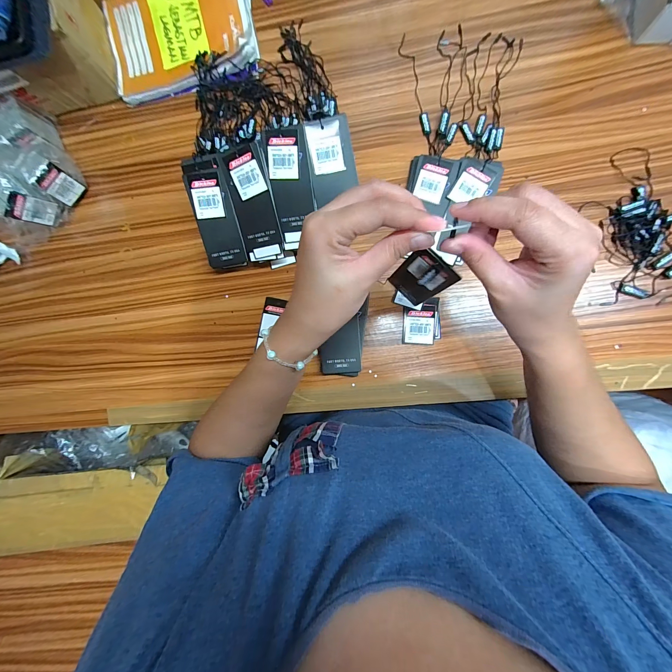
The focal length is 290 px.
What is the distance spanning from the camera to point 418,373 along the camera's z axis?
0.369 m

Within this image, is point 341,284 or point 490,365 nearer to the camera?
point 341,284

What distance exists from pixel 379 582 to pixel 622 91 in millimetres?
577

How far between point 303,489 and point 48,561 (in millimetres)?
483

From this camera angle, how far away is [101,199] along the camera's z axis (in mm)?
434

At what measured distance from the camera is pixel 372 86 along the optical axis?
392 mm

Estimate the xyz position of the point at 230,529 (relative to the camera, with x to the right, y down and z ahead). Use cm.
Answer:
(-7.5, 13.8, 20.8)

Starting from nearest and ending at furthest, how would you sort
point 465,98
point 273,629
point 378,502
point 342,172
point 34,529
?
point 273,629
point 378,502
point 342,172
point 465,98
point 34,529

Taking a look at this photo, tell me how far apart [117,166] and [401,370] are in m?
0.505

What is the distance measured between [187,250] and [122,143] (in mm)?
193

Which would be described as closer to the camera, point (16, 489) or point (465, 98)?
point (465, 98)

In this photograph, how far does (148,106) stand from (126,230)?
0.601 feet

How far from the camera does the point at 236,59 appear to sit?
398mm

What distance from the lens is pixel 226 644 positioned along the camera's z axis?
0.450 feet

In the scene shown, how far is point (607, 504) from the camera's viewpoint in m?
0.231

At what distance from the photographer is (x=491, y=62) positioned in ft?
1.222

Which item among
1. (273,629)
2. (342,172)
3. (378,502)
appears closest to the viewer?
(273,629)

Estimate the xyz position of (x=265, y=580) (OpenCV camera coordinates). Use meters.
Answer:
(-0.039, 0.135, 0.160)

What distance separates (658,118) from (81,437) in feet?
3.043

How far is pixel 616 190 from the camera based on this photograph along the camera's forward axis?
0.352 m

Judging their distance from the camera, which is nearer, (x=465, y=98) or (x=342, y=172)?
(x=342, y=172)

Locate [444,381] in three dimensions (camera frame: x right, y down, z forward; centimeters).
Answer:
(13.7, 5.7, 36.8)

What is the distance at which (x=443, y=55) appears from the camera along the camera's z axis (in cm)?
38.0
